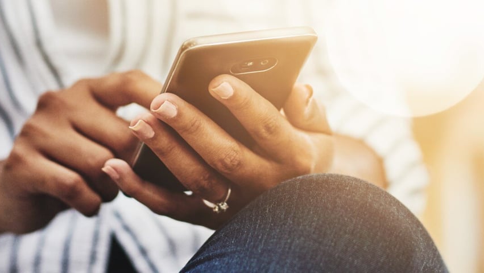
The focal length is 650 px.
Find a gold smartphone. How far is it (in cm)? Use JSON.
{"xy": [240, 62], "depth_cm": 37.7}
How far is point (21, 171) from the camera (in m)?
0.42
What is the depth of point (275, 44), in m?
0.37
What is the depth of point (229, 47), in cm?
35.8
